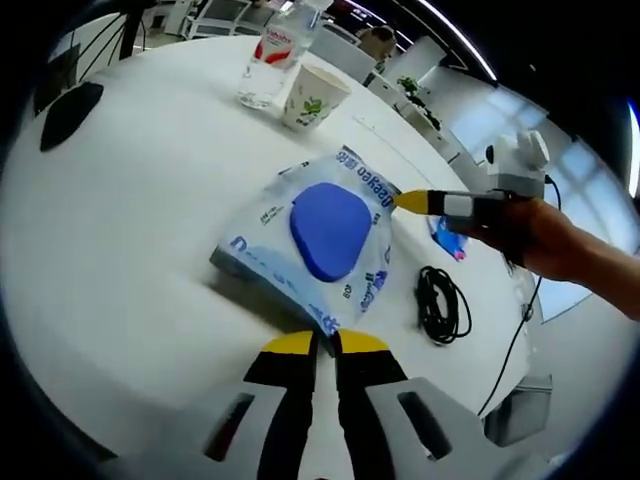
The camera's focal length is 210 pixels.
Is the spot at (463, 277) nearer the camera than the spot at (331, 169) is? Yes or no?
no
What is the distance between the camera and the spot at (317, 373)? (Unit: mm) A rough figure will do. Reply in plain English.
The range from the camera to the spot at (317, 373) is 120mm.
How far away from the viewer does the spot at (478, 131) sit? (Unit: mm) A rough figure will do. Reply in plain English.
The spot at (478, 131) appears at a camera distance of 2668mm.
How much further from the camera does the spot at (173, 100) appear to be than the spot at (235, 284)? (Unit: mm) A rough figure will do. Reply in plain English.
Taking the spot at (235, 284) as the reference, the spot at (173, 100) is farther away by 30mm.
camera to the spot at (267, 234) distance pls
(Unit: mm) A rough figure will do. Reply in plain English.
From the viewpoint of this photo, the spot at (267, 234) is 137mm away.
